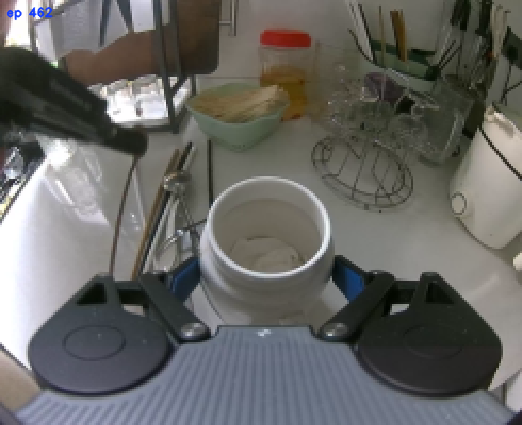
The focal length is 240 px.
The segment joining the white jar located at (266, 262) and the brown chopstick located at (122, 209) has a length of 9.0 inches.
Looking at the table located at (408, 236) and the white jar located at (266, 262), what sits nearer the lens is the white jar.
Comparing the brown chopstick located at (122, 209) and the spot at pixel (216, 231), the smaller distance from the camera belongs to the spot at pixel (216, 231).
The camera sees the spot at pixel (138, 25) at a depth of 10.0 inches.
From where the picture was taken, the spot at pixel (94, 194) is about 11.4 inches away.
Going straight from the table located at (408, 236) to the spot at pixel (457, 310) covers 9.9 inches.
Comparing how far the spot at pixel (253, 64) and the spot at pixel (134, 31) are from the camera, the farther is the spot at pixel (253, 64).
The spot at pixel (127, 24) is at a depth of 10.0 inches.
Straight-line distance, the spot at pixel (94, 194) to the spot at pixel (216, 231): 11.2 inches.
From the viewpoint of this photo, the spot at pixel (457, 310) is 2.0 inches away.
